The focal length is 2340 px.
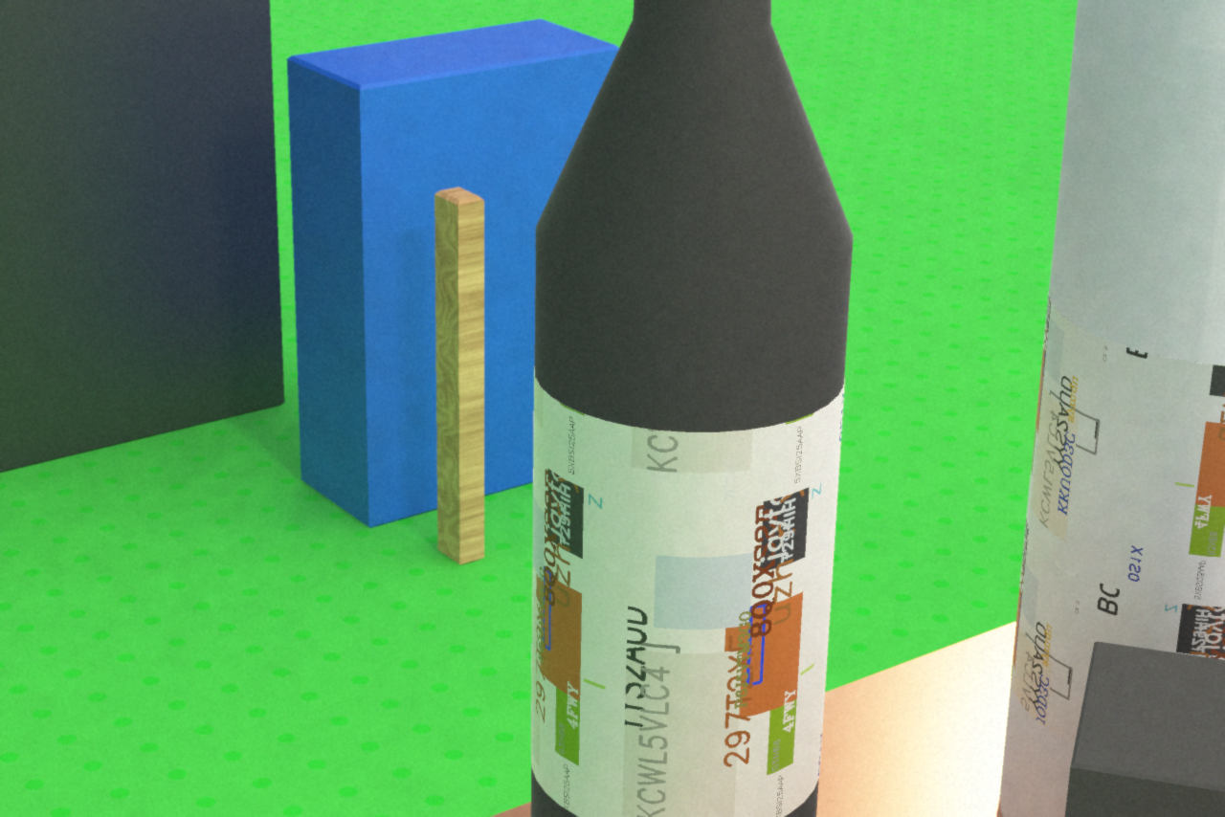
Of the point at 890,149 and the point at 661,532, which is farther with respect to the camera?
the point at 890,149

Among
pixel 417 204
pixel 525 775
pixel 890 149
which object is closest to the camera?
pixel 525 775

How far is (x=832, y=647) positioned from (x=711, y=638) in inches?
69.16

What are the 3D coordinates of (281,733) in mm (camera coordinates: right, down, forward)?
(-300, 295, 2124)

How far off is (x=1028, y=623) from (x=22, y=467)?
2.157m

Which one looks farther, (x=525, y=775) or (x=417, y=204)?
(x=417, y=204)

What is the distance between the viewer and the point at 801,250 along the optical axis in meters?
0.533

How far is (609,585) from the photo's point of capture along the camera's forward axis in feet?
1.835

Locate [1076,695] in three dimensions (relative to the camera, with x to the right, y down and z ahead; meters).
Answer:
(0.123, 0.076, 0.622)

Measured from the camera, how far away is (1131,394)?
1.915ft

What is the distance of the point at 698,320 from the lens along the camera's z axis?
0.528m

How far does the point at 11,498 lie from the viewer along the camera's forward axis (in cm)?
257.2

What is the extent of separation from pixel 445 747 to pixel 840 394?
1588mm

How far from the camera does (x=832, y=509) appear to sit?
22.57 inches

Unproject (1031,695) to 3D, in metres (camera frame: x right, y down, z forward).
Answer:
(0.114, 0.078, 0.639)

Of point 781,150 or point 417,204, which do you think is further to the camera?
point 417,204

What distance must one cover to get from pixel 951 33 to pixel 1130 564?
13.679ft

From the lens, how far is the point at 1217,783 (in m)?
0.508

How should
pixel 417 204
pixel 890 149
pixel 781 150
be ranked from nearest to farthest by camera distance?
pixel 781 150
pixel 417 204
pixel 890 149

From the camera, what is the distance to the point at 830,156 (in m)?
3.852

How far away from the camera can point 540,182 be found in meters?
2.501

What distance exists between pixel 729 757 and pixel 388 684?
1664mm
